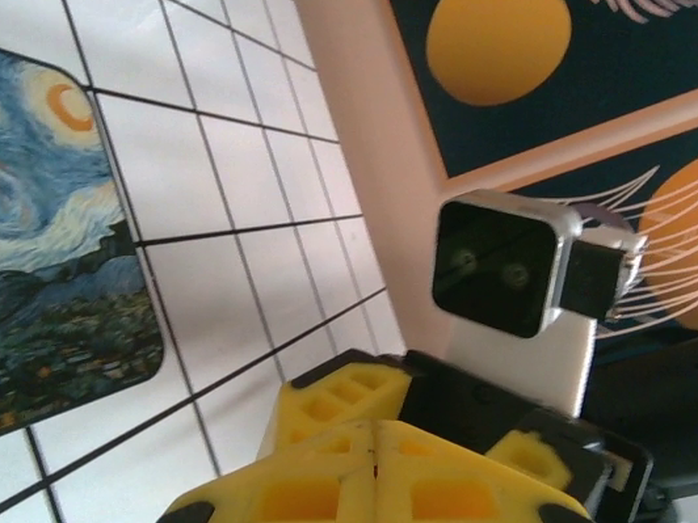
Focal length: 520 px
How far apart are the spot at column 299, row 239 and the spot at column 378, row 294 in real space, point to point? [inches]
7.1
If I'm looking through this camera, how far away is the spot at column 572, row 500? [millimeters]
64
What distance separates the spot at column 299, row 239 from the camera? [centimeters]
51.0
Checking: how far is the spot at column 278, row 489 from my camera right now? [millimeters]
72
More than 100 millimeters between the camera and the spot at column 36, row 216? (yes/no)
yes
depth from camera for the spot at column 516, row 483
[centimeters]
6.8
